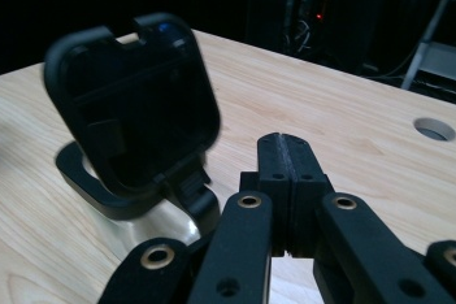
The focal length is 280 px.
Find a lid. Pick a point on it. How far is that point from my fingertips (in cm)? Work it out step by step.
Where the fingertips would meet: pixel (279, 164), depth ≈ 11.2 cm
Lid: pixel (130, 90), depth ≈ 11.9 cm
Ahead = object depth - fingertip depth = 11.9 - 11.2 = 0.7 cm
Right of the fingertips ≈ -6.2 cm
Down from the fingertips ≈ -3.1 cm
Distance = √(ahead² + right² + down²) = √(0.7² + (-6.2)² + (-3.1)²) = 7.0 cm
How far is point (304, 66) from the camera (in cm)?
47.3
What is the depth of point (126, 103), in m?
0.119
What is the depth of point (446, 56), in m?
1.373
